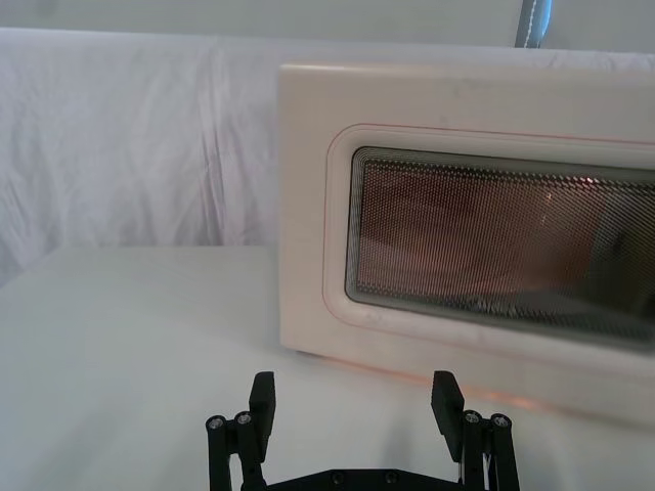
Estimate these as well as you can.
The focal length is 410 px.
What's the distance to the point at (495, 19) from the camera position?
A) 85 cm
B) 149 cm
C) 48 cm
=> A
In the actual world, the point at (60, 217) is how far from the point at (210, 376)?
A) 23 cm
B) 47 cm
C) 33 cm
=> B
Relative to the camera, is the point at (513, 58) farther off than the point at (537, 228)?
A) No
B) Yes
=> B
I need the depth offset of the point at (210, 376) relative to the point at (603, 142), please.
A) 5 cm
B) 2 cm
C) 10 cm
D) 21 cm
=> C
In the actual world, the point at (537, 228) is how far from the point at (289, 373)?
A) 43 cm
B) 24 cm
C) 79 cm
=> B
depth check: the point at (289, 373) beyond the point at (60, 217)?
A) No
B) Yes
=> A
